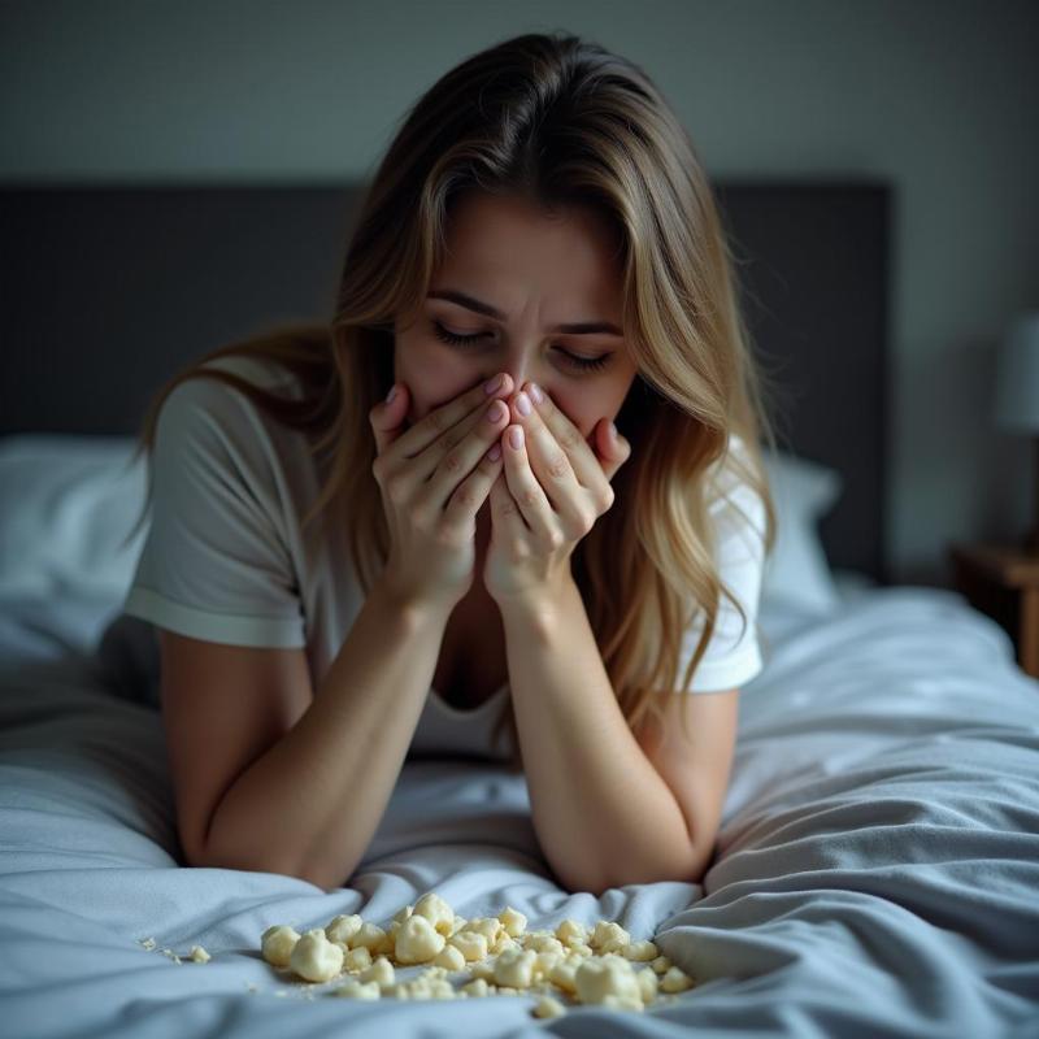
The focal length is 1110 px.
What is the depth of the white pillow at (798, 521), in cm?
251.4
